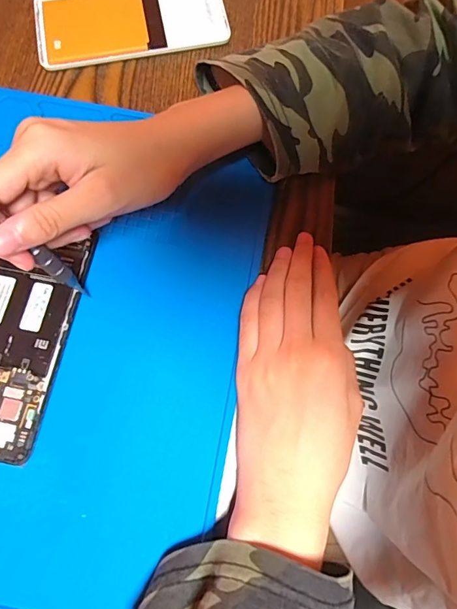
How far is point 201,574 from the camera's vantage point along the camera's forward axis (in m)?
0.24

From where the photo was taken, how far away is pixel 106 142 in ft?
0.69

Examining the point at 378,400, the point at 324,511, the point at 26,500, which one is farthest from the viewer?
the point at 378,400

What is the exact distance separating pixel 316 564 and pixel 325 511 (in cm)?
2.2

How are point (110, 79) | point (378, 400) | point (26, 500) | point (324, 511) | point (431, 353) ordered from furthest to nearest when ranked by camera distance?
point (378, 400)
point (431, 353)
point (110, 79)
point (26, 500)
point (324, 511)

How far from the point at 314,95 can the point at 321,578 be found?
0.853 ft

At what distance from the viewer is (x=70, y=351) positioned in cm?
27.9

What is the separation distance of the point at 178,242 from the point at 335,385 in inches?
5.42

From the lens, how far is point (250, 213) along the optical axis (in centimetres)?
30.2

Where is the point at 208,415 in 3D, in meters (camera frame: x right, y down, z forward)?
(-0.012, 0.068, 0.282)

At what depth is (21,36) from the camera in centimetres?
33.0

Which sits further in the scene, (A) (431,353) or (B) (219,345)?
(A) (431,353)

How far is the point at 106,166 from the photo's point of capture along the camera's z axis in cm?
20.8

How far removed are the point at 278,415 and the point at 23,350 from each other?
162 millimetres

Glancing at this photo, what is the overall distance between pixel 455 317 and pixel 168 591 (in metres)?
0.29

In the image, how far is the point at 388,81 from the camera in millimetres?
271

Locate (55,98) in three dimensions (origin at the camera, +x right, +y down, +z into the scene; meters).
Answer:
(-0.133, -0.159, 0.316)

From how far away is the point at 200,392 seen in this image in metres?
0.28

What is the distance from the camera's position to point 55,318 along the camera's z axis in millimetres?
281

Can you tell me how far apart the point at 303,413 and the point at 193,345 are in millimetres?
86

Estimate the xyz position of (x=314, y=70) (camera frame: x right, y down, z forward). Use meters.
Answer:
(0.056, -0.153, 0.262)

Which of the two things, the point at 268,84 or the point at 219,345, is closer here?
the point at 268,84

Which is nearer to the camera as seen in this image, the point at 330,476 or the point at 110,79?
the point at 330,476
